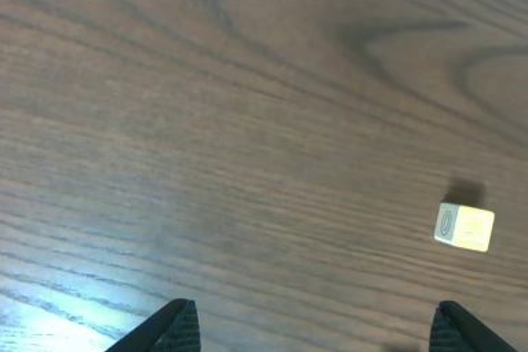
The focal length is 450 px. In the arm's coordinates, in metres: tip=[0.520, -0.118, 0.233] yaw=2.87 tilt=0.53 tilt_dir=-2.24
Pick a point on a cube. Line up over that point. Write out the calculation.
Cube: at (465, 221)
Spot straight below the gripper: (235, 220)
Error right in the picture ≈ 0.168 m
Error up in the picture ≈ 0.001 m
Picture right, in the arm's axes = (cos(yaw), sin(yaw)) = (cos(2.87), sin(2.87)) = (-0.963, 0.268)
Picture up, in the arm's axes = (-sin(yaw), cos(yaw)) = (-0.268, -0.963)
Move = error right × picture right + error up × picture up = 0.168 × (-0.963, 0.268) + 0.001 × (-0.268, -0.963) = (-0.162, 0.044) m
New position = tip + move = (0.520, -0.118) + (-0.162, 0.044) = (0.358, -0.074) m
Distance to move = √((-0.162)² + 0.044²) = 0.168 m
Lined up before moving (within 0.02 m)? 0.168 ≥ 0.02, so no
